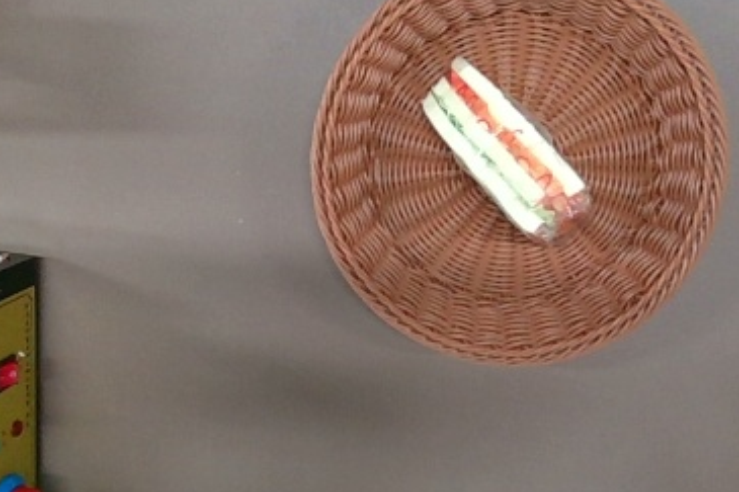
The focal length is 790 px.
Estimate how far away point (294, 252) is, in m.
0.644
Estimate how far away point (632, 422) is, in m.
0.656
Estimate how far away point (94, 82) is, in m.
0.623
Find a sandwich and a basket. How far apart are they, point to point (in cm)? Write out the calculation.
Sandwich: pixel (507, 148), depth ~ 51.3 cm
Basket: pixel (393, 227), depth ~ 61.7 cm
Offset in the image plane ~ 8.6 cm
Depth offset = 61.7 - 51.3 = 10.4 cm
Total distance = sqrt(offset in the image plane**2 + depth offset**2) = sqrt(8.6**2 + 10.4**2) = 13.5 cm
